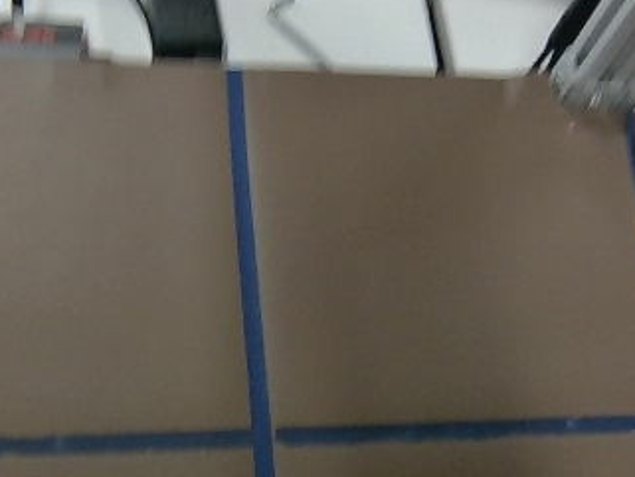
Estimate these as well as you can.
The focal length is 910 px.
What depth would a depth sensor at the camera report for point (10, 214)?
About 0.477 metres.
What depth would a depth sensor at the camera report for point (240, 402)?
About 0.452 metres.
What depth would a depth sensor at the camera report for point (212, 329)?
About 0.467 metres.
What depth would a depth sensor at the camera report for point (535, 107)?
About 0.566 metres.
